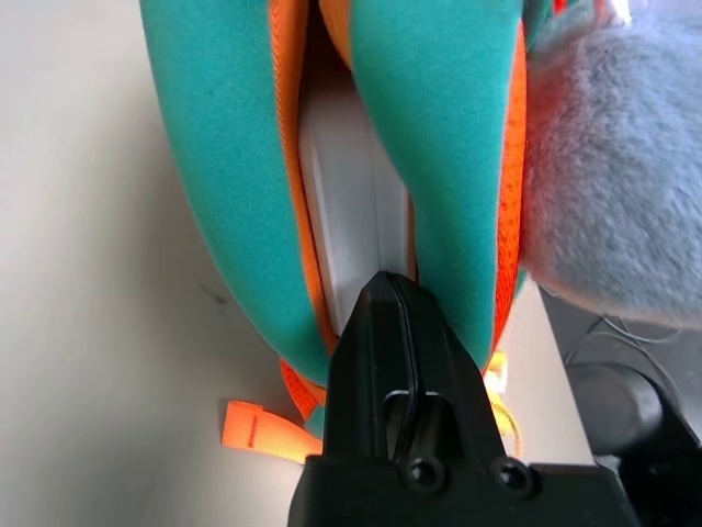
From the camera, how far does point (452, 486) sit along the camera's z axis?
61 millimetres

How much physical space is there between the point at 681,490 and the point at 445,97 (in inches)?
19.10

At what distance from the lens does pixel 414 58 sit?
76 millimetres

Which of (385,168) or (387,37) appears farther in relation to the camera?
(385,168)

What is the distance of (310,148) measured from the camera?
0.368ft

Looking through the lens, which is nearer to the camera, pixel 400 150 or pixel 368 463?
pixel 368 463

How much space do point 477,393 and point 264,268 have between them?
0.057 metres

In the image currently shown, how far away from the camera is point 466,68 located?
0.254 feet

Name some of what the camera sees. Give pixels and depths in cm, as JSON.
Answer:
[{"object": "white case", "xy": [351, 209], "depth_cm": 11.2}]

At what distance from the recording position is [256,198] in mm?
97

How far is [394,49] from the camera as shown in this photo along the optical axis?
7.6cm

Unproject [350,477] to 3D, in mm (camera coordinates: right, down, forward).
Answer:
(0, 30, 61)

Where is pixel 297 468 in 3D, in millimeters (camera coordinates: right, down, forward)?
(-28, 108, 230)

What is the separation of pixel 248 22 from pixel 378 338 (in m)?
0.068

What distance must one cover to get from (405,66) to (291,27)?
25 millimetres

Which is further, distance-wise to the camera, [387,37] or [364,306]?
[364,306]

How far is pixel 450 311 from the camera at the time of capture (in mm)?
110

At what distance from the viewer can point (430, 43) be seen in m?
0.075
